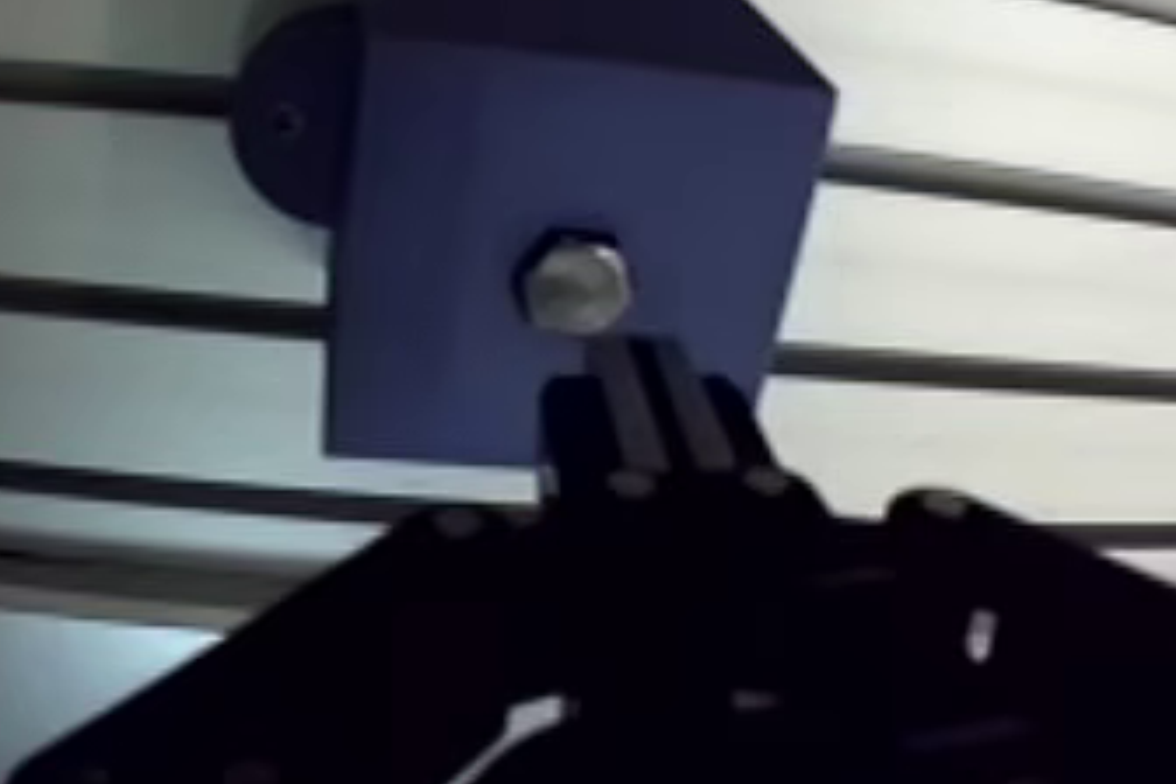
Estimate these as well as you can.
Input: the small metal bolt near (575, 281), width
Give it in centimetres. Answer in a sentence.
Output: The small metal bolt near (575, 281) is roughly 1.8 cm across.
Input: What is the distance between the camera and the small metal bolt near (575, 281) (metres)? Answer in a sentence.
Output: From the viewpoint of this photo, the small metal bolt near (575, 281) is 0.212 m away.
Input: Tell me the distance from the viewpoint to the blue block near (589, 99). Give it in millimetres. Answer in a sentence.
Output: The blue block near (589, 99) is at a depth of 201 mm.
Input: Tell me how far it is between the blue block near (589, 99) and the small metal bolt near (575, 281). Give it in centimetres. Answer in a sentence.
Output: The 3D distance between the blue block near (589, 99) and the small metal bolt near (575, 281) comes to 3.0 cm.
